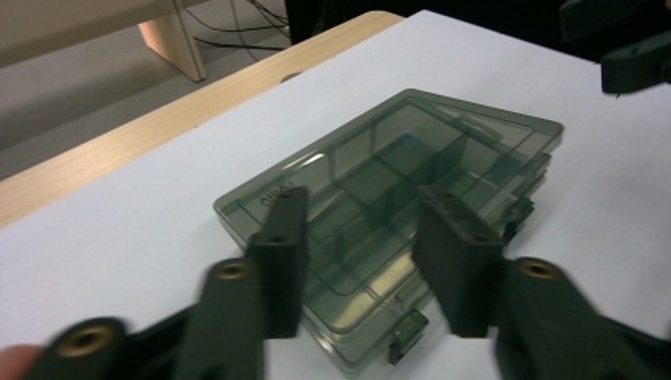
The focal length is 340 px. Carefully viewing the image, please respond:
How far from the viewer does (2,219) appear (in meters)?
0.310

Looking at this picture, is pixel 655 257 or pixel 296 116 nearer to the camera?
pixel 655 257

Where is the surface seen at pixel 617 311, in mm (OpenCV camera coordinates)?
(181, 77, 218)

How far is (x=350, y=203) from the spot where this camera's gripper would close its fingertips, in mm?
168

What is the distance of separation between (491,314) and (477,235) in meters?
0.017

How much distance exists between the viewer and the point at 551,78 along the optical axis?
1.297 feet

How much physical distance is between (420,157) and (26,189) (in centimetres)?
38.3

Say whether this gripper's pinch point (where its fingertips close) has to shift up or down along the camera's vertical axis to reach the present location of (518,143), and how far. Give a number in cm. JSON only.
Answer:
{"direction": "up", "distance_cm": 4.4}

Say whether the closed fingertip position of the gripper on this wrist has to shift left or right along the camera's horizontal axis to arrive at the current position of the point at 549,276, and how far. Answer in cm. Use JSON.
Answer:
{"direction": "right", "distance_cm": 3.2}

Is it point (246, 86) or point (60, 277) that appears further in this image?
point (246, 86)

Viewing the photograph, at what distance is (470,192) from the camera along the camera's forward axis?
28.3cm

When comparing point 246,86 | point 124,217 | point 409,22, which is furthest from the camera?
point 409,22

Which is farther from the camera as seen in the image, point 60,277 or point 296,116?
point 296,116

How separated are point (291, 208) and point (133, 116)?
170.1 centimetres

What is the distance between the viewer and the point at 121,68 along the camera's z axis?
70.81 inches

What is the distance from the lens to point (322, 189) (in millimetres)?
291

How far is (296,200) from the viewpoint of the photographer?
102 millimetres

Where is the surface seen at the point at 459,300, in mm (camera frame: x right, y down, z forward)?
(27, 24, 74)

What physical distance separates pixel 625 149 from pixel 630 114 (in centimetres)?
6.1

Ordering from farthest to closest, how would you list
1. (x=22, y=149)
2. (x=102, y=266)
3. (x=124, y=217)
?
(x=22, y=149), (x=124, y=217), (x=102, y=266)

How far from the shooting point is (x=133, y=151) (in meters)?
0.366

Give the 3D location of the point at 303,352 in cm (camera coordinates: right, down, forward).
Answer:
(-2.0, 9.8, 20.8)

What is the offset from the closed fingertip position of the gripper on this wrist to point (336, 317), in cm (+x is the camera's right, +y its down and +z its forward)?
(-0.9, 7.4, 10.7)

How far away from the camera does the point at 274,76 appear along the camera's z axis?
45.7 cm

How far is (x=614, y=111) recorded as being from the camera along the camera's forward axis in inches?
13.85

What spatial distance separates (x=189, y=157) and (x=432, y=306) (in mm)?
252

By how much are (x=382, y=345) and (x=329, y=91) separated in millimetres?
294
